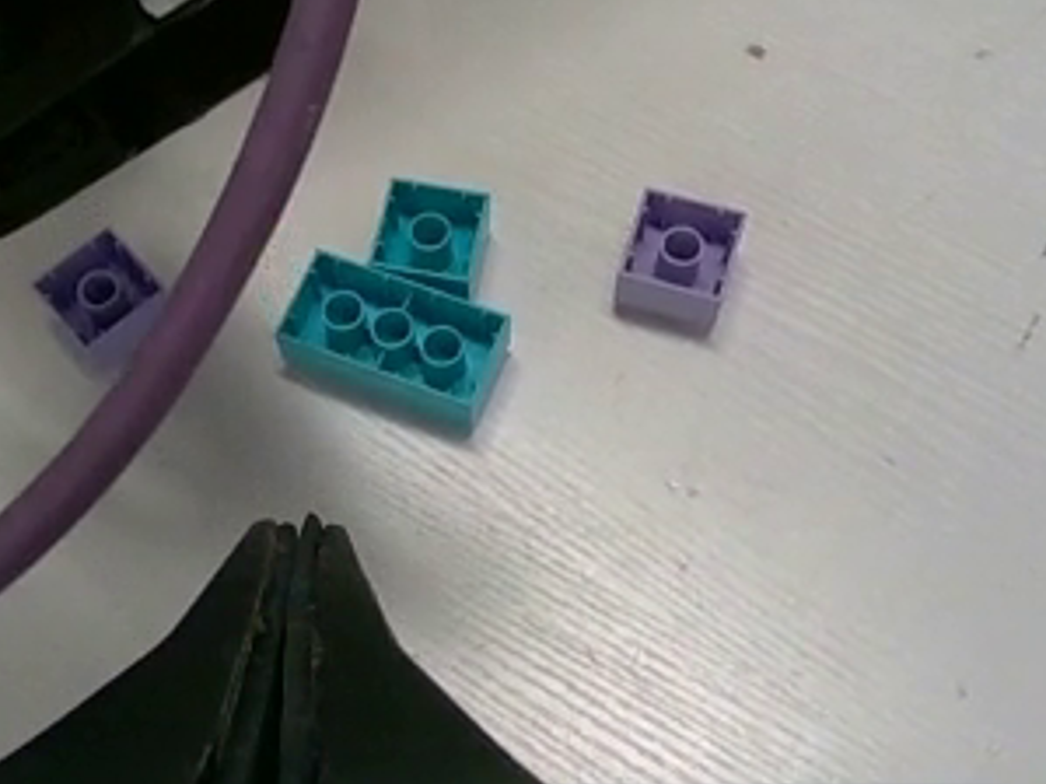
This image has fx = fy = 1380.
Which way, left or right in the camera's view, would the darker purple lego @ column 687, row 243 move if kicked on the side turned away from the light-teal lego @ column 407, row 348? Left.
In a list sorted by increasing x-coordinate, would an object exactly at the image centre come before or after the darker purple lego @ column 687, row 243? Before.
